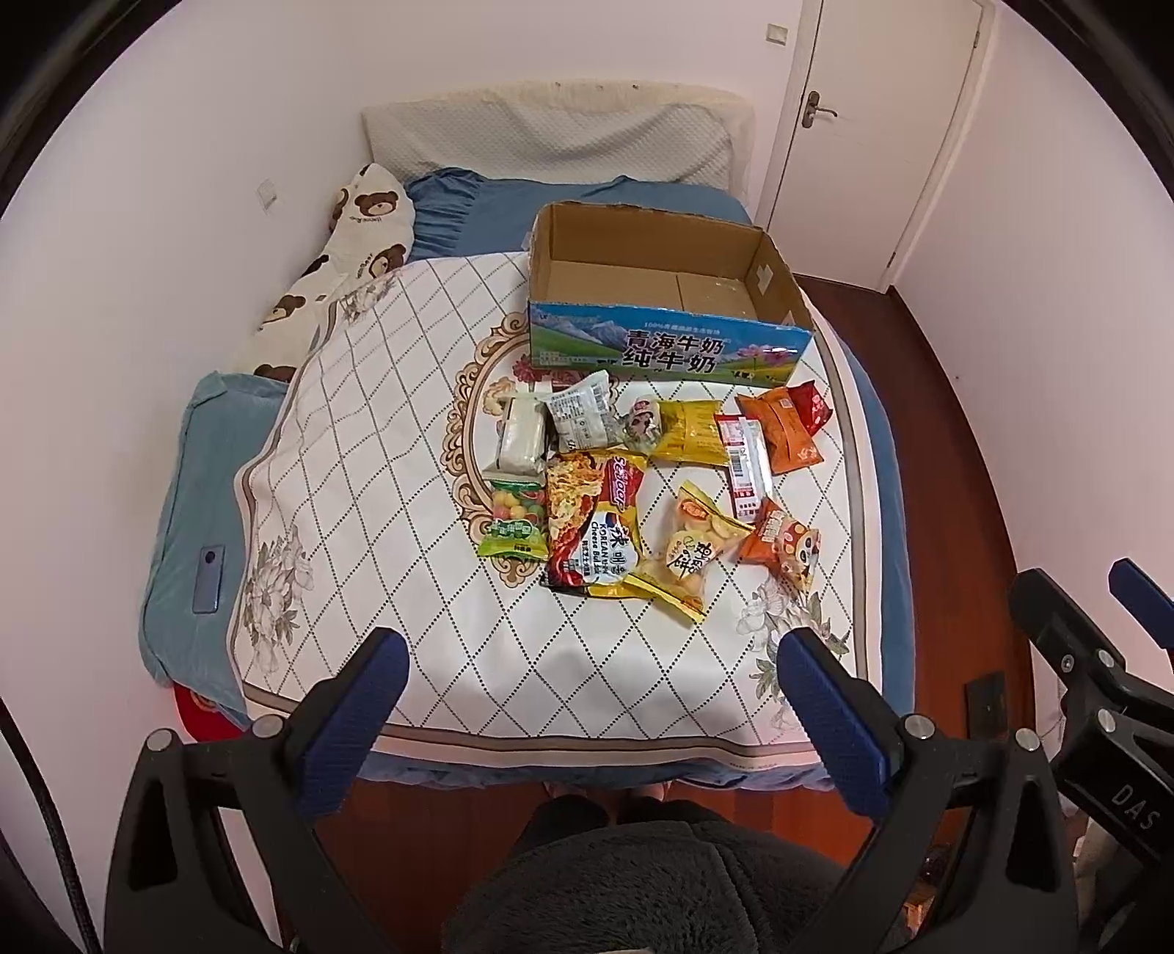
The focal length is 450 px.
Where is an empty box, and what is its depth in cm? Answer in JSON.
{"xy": [670, 353], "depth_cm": 37.8}
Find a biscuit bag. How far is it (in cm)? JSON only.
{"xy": [689, 545], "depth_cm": 35.7}
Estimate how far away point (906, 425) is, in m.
1.436
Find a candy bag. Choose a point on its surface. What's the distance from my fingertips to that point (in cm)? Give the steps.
Where the fingertips would meet: at (587, 615), depth ~ 13.1 cm
Candy bag: at (513, 526), depth ~ 37.2 cm
Forward = object depth - fingertip depth = 37.2 - 13.1 = 24.1 cm
Right of the fingertips ~ -6.2 cm
Down from the fingertips ~ -1.1 cm
Distance = sqrt(forward**2 + right**2 + down**2) = sqrt(24.1**2 + (-6.2)**2 + (-1.1)**2) = 24.9 cm
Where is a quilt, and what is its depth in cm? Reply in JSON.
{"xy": [366, 439], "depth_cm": 39.7}
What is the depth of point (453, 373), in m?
0.423
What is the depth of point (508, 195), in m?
1.256
